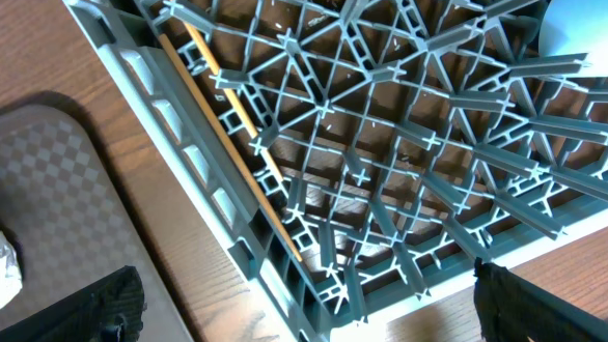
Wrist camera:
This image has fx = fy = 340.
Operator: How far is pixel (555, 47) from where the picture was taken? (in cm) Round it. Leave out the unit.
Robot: 24
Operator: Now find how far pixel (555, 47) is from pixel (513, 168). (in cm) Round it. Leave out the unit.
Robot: 9
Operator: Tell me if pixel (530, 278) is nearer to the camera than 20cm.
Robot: No
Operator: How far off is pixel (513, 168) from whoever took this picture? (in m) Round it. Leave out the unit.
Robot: 0.28
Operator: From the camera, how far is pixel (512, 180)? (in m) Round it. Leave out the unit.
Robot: 0.31
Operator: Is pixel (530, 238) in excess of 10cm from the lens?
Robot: Yes
